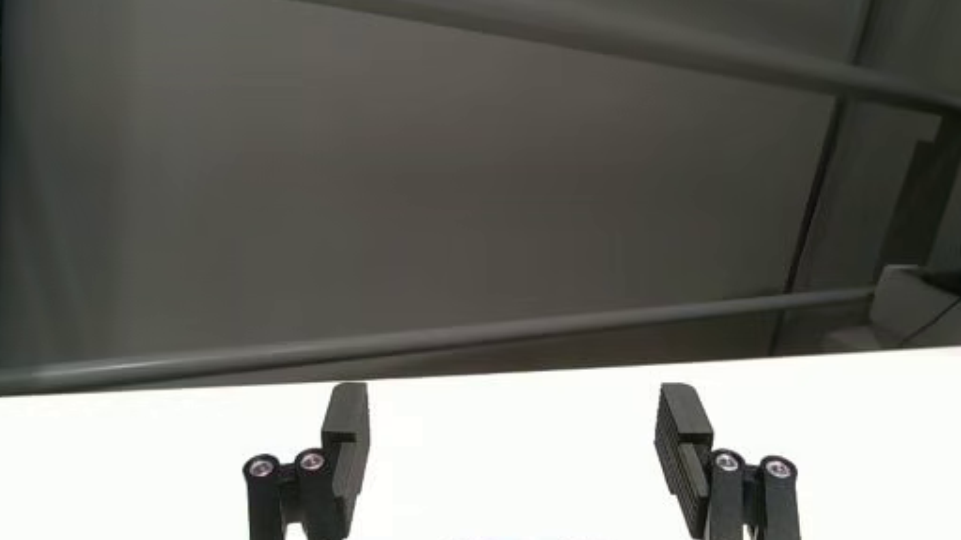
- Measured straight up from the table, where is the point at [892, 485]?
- Relative to the table, the height of the point at [892, 485] is 0.0 centimeters.
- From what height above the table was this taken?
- The camera is 20.8 centimeters above the table.
